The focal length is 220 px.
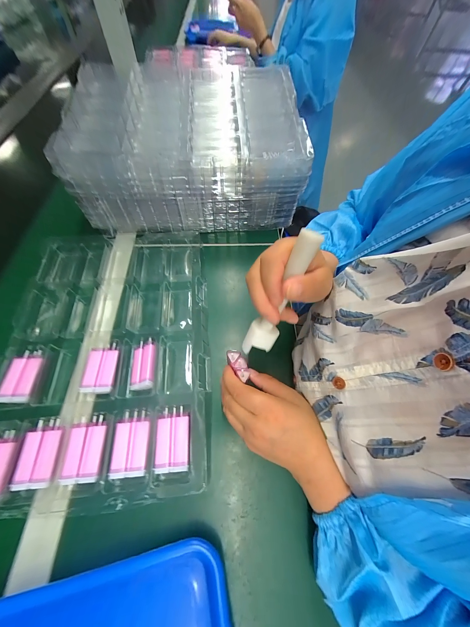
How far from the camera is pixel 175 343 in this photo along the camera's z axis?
34.4 centimetres

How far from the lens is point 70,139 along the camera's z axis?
1.148 feet

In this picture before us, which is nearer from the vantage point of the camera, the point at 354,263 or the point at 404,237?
the point at 404,237

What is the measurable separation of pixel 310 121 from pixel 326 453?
3.640ft

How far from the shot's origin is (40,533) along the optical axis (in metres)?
0.236

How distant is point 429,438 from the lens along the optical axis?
16.4 centimetres

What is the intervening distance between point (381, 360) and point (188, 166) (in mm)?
373

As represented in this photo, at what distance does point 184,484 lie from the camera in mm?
248

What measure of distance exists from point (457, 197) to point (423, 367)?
0.419ft

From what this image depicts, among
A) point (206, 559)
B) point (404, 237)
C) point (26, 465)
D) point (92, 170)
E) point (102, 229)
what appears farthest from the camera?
point (102, 229)

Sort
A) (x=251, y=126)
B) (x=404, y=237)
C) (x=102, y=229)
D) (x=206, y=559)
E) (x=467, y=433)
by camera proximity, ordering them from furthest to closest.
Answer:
(x=102, y=229) > (x=251, y=126) > (x=206, y=559) > (x=404, y=237) > (x=467, y=433)

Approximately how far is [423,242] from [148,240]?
0.432 meters

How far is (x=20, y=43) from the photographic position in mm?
1527

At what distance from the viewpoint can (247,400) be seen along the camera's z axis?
23.1 centimetres

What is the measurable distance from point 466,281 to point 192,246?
1.321 ft

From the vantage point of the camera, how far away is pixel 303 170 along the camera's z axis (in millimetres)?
358

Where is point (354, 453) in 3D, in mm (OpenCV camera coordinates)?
(106, 125, 194)

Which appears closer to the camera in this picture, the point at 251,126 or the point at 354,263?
the point at 354,263

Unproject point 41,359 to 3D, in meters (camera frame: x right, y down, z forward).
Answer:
(-0.278, 0.066, 0.313)

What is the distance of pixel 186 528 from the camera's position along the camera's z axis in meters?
0.251

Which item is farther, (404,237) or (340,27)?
(340,27)

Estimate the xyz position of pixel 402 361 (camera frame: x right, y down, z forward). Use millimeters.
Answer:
(144, 41, 187)

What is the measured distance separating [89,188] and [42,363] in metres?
0.285
